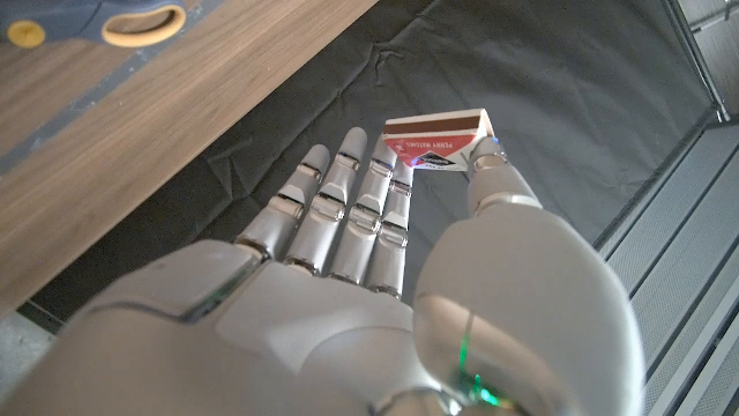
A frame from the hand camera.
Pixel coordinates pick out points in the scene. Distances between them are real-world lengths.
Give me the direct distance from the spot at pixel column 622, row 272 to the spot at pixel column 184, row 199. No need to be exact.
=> Around 76 inches.
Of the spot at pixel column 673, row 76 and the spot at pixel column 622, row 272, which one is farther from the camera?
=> The spot at pixel column 622, row 272.
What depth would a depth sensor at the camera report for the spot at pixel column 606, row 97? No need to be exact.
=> Around 28 inches.
